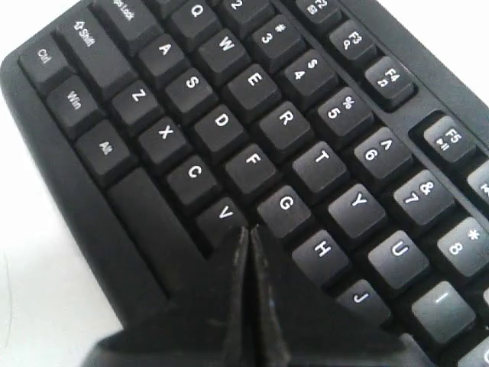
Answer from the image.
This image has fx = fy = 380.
**The keyboard near (180, 121) — how far ahead of the fingertips along the approach axis? Tell me briefly.**
3.8 centimeters from the fingertips.

**To point the jaws dead-on at the keyboard near (180, 121), how much should they move horizontally and vertically in the tool frame? Answer in a sentence.**
Correction is 2.5 centimeters to the left and 4.0 centimeters up.

